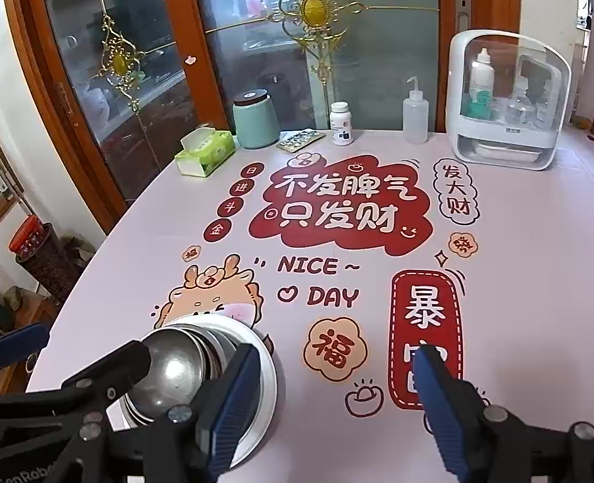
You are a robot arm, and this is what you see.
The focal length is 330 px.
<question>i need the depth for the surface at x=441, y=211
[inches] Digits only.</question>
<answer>21.2</answer>
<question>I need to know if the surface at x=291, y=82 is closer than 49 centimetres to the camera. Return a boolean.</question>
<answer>false</answer>
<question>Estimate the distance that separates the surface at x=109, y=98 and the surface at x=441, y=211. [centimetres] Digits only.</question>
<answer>116.9</answer>
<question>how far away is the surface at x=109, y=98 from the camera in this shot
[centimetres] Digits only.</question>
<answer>98.3</answer>
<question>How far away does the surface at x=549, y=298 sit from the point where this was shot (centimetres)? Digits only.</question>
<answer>36.9</answer>
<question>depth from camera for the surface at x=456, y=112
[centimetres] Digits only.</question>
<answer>57.2</answer>
